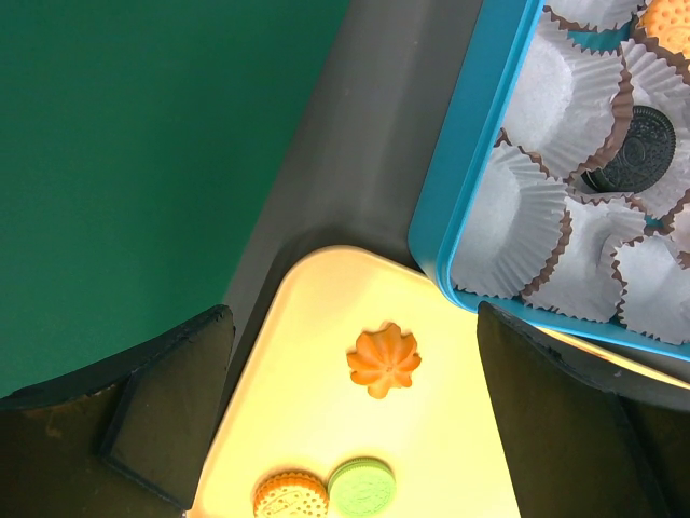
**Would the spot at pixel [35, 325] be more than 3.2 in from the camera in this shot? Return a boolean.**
True

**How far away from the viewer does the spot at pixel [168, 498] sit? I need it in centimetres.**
Around 9.8 cm.

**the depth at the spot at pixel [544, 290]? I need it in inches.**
Around 8.7 in.

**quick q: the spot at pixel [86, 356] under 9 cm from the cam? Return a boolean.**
False

